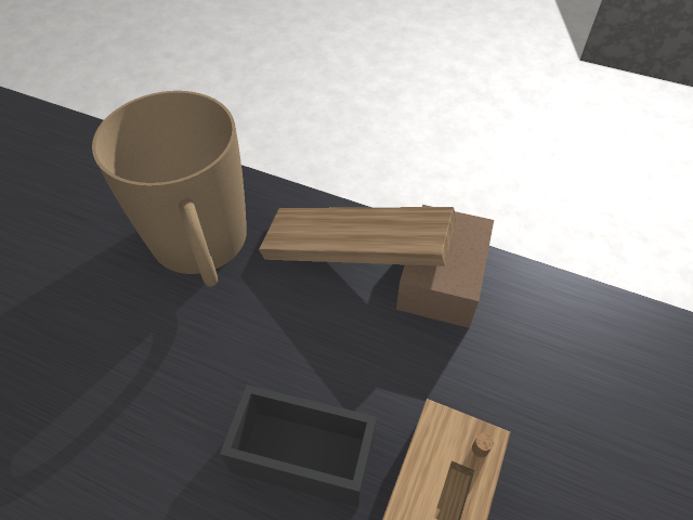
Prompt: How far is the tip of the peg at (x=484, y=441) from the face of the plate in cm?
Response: 1.3

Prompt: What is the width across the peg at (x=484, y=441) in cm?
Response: 1.0

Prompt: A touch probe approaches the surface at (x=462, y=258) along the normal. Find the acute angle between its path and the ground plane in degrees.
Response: 90

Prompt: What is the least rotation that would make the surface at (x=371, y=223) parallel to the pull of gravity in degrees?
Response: 72

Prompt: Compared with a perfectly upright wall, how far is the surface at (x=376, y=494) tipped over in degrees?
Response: 90

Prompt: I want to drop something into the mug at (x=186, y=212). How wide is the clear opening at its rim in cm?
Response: 9.2

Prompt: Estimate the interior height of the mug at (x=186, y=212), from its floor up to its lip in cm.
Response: 10.6

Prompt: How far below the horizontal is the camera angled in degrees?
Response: 54

